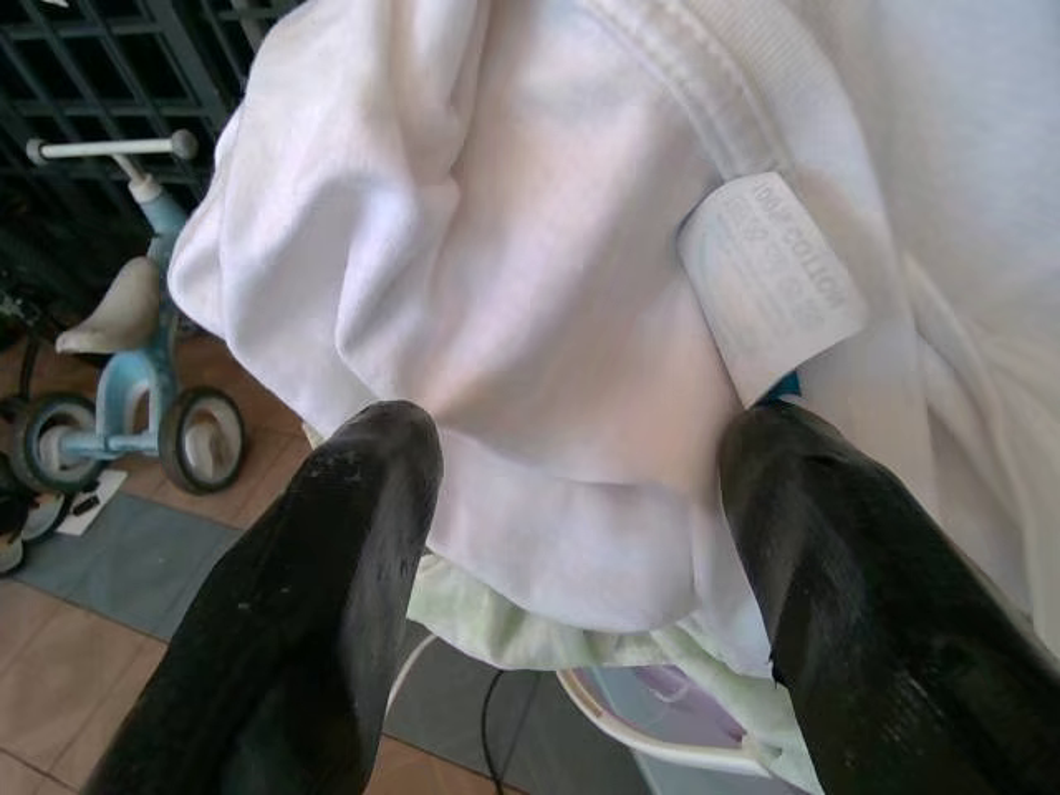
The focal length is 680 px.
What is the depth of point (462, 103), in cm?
9.9
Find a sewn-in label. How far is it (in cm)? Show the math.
Position in the image: (769, 282)
Opposite edges: (703, 201), (810, 359)
Apparent span = √((810 − 703)² + (359 − 201)²) = 191 px
Actual span ≈ 2.7 cm
Depth = focal length × actual span / apparent span = 680 × 2.7 / 191 = 9.6 cm
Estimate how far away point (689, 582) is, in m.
0.114
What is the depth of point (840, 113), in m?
0.092
